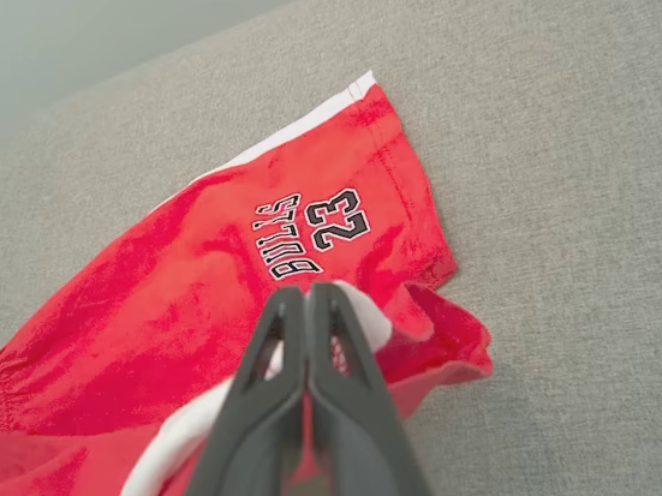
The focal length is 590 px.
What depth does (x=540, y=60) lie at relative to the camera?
337mm

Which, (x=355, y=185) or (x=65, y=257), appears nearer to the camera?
(x=355, y=185)

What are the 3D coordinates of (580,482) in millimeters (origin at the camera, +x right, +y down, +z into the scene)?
(99, 93, 240)

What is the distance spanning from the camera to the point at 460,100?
13.53 inches

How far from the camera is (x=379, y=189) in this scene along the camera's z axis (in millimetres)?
326

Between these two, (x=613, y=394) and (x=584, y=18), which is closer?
(x=613, y=394)

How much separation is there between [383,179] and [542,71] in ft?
0.345

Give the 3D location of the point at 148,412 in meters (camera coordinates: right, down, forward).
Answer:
(-0.100, 0.091, 0.318)

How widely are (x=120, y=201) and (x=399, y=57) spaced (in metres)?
0.216

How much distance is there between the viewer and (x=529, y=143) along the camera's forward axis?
0.313m

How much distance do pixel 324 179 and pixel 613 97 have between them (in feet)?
0.504

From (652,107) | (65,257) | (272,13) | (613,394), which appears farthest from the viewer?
(272,13)

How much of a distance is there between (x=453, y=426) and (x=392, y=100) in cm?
19.6

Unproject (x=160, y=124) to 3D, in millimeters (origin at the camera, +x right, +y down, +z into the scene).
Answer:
(-130, -95, 446)

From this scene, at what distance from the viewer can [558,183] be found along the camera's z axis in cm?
29.7

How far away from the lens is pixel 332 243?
0.318 meters

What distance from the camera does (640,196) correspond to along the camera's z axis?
280 millimetres

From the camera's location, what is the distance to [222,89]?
437mm

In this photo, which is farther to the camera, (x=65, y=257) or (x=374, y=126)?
(x=65, y=257)

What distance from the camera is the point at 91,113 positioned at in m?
0.498

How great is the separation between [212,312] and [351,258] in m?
0.085

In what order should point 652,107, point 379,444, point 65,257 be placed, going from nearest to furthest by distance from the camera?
point 379,444 < point 652,107 < point 65,257

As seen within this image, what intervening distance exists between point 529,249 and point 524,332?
4.1 cm
